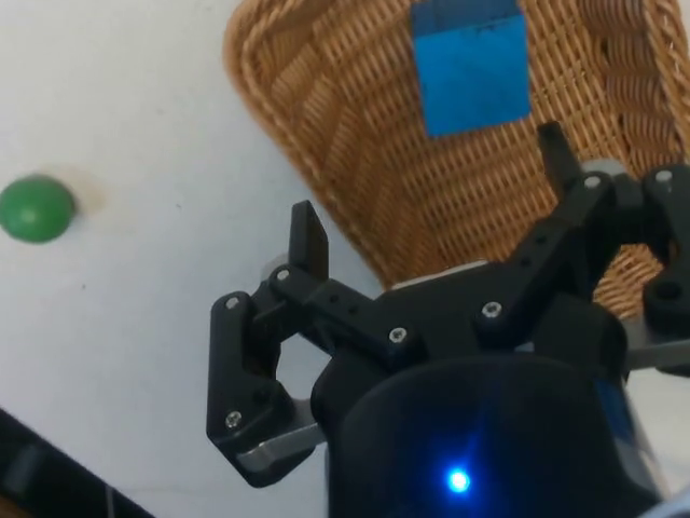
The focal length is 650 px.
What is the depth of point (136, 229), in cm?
45.6
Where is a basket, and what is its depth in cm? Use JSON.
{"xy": [323, 130], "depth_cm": 35.0}
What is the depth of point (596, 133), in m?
0.375
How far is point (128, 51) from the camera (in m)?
0.373
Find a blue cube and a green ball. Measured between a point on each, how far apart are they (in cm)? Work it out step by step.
Blue cube: at (470, 65), depth ≈ 29.7 cm
Green ball: at (35, 209), depth ≈ 40.7 cm
Difference in the image plane ≈ 25.4 cm
Depth difference = 40.7 - 29.7 = 11.0 cm
Straight-line distance = √(difference in the image plane² + depth difference²) = √(25.4² + 11.0²) = 27.7 cm
